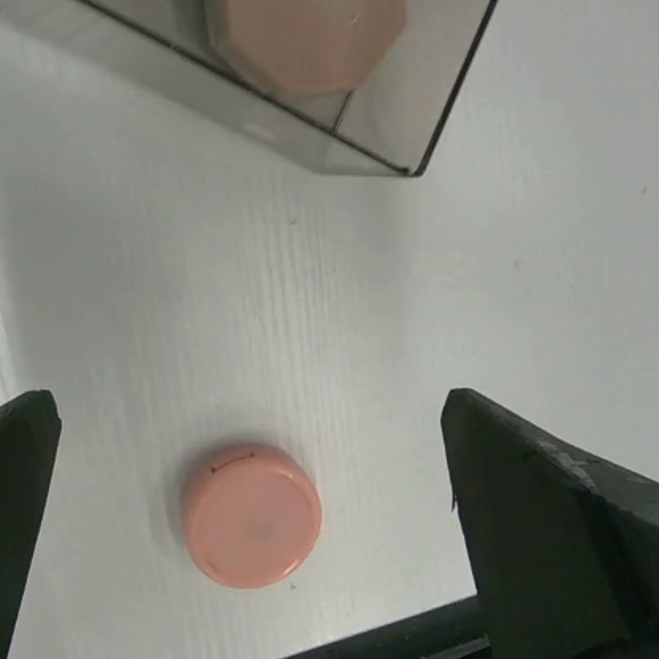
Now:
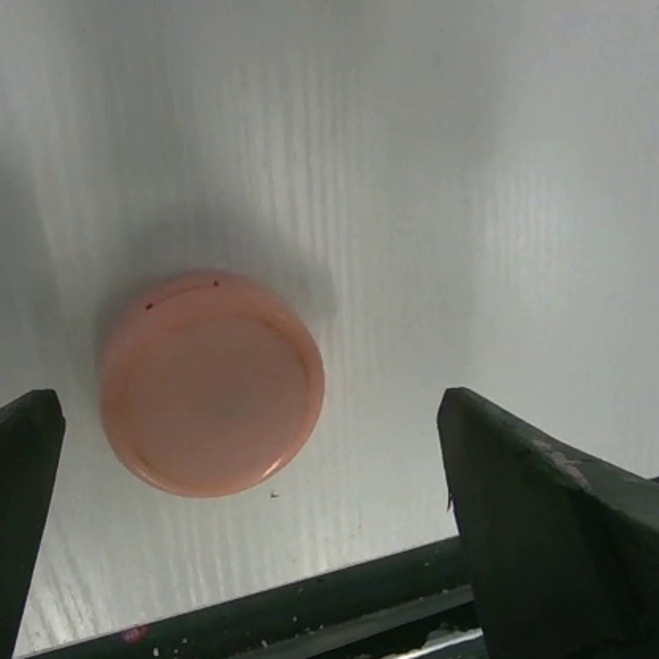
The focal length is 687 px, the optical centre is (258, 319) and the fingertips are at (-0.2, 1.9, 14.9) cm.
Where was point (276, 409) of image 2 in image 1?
[292, 530]
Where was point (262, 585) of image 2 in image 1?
[287, 652]
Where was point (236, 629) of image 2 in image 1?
out of view
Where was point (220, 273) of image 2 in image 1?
[255, 447]
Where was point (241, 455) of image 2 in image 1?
[271, 560]
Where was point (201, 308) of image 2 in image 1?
[244, 469]
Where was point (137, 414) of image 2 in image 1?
[207, 537]
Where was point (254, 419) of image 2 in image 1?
[278, 537]
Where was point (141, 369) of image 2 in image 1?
[209, 508]
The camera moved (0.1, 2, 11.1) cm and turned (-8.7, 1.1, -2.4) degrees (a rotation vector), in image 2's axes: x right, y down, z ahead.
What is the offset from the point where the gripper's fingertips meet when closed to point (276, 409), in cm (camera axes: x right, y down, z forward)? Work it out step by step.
Match in image 1: (292, 530)
Lens distortion: small, but the shift is too small to rely on once the turn is undone
Depth by eye ≈ 16.6 cm
Right of the camera = (x − centre x) × depth ÷ focal length = (276 − 258) × 16.6 ÷ 687 = 0.4 cm
Down from the camera = (y − centre y) × depth ÷ focal length = (409 − 319) × 16.6 ÷ 687 = 2.2 cm
Offset = (right, down, depth) − fingertips = (0.4, 2.2, 16.6) − (-0.2, 1.9, 14.9) = (0.6, 0.3, 1.7) cm
Would closing now pinch that exact spot? maybe
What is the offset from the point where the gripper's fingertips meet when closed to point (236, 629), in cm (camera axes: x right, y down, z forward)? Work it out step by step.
Match in image 1: out of view, so can't triangulate
Depth by eye ≈ 21.1 cm
Right of the camera = (x − centre x) × depth ÷ focal length = (236 − 258) × 21.1 ÷ 687 = -0.7 cm
Down from the camera = (y − centre y) × depth ÷ focal length = (629 − 319) × 21.1 ÷ 687 = 9.5 cm
Offset = (right, down, depth) − fingertips = (-0.7, 9.5, 21.1) − (-0.2, 1.9, 14.9) = (-0.5, 7.6, 6.2) cm
Would closing now pinch that exact spot? no
